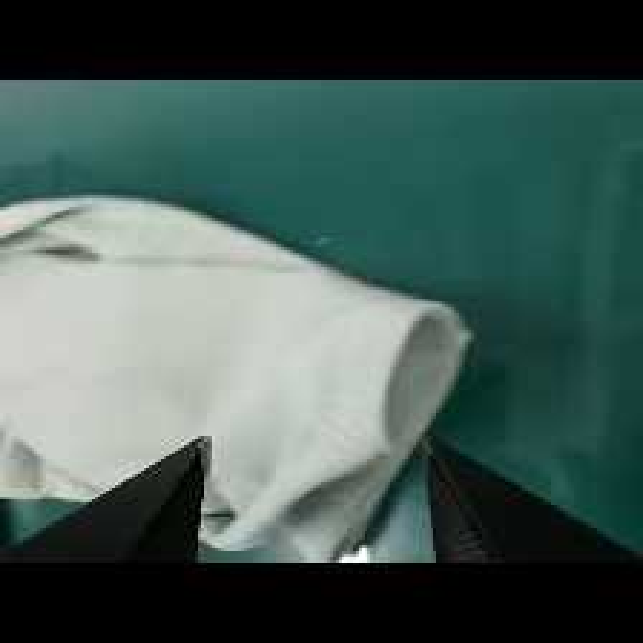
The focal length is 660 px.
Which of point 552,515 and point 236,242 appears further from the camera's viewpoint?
point 236,242

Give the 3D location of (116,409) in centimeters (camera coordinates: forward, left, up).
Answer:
(36.6, 9.1, -2.9)

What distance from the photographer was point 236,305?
0.34 metres

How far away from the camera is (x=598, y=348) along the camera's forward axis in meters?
0.27

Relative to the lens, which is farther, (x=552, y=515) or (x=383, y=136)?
(x=383, y=136)

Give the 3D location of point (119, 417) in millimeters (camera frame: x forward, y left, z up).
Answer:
(365, 89, -34)

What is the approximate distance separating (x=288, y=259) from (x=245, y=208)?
4.1 cm

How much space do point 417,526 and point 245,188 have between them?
193mm

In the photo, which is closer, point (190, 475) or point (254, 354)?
point (190, 475)

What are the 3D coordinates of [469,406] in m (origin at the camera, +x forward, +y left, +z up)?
(0.292, -0.084, -0.022)

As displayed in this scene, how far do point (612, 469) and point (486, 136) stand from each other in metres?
0.15

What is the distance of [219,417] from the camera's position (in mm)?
336

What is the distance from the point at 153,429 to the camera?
1.166 feet

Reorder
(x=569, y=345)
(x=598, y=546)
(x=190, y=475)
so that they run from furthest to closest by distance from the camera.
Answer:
(x=569, y=345)
(x=190, y=475)
(x=598, y=546)

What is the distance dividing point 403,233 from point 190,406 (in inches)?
5.52

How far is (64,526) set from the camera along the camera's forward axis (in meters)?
0.12

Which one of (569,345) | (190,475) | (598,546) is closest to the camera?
(598,546)

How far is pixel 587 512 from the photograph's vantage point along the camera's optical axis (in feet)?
0.88

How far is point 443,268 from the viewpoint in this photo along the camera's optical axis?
302mm

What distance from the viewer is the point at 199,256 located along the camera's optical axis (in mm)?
357

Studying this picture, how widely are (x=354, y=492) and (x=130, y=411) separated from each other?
5.33 inches

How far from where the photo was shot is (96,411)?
1.218ft

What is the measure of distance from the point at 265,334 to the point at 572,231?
0.482 ft
